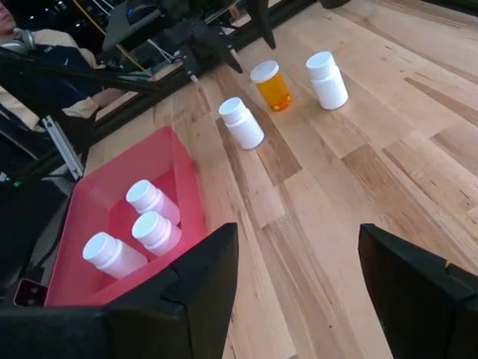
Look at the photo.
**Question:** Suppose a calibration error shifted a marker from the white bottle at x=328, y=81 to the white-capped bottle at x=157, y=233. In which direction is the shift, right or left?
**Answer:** Left

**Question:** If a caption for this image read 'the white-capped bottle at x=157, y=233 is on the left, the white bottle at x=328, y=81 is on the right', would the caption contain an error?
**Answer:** No

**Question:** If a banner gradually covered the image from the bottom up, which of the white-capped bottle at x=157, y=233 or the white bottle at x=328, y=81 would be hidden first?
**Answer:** The white-capped bottle

